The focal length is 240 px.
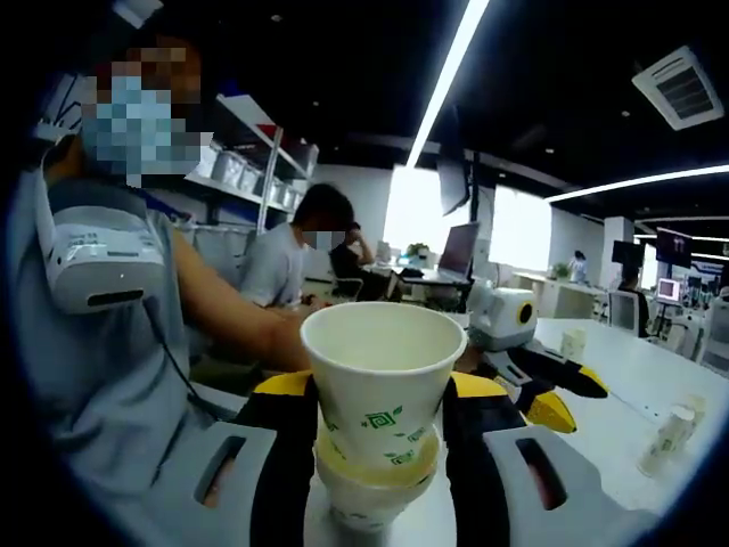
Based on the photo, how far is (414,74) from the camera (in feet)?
6.606

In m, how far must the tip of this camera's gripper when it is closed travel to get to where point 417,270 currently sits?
0.825

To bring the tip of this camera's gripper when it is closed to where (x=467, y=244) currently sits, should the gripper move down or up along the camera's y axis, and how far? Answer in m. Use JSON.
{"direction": "up", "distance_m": 0.147}

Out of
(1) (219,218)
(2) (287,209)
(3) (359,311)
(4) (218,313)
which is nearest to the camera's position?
(3) (359,311)

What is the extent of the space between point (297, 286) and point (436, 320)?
102.1 centimetres

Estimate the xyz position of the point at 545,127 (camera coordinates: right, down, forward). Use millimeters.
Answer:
(2314, -1910, 2271)

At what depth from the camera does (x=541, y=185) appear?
4204mm

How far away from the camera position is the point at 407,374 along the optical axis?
0.223 feet

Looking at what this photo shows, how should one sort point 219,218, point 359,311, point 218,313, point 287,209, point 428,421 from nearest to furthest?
point 428,421
point 359,311
point 218,313
point 219,218
point 287,209

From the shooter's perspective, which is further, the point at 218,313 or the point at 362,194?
the point at 362,194

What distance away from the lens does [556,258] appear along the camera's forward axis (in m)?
4.550

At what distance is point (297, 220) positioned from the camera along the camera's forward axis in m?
1.025

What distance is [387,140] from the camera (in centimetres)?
381.9

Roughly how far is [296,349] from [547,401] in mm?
335

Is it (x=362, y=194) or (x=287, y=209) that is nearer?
(x=287, y=209)

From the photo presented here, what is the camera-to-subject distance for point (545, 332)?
65.0 centimetres

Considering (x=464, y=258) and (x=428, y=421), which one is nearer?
(x=428, y=421)

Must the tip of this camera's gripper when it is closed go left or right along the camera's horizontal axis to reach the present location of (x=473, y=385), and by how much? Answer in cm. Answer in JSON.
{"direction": "right", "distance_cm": 2.9}

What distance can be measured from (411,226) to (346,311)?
483.3 centimetres

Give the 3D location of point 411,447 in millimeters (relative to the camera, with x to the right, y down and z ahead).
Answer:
(16, 79, 83)

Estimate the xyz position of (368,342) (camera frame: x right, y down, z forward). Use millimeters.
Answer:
(-4, 40, 124)

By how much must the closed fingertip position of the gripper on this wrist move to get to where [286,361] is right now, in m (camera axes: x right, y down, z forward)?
(-0.154, 0.097, 0.221)

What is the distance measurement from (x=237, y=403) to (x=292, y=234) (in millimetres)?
774

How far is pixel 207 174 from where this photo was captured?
125.9cm

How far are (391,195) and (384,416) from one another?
497.7 cm

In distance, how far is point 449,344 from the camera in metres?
0.099

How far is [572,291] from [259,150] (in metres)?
4.508
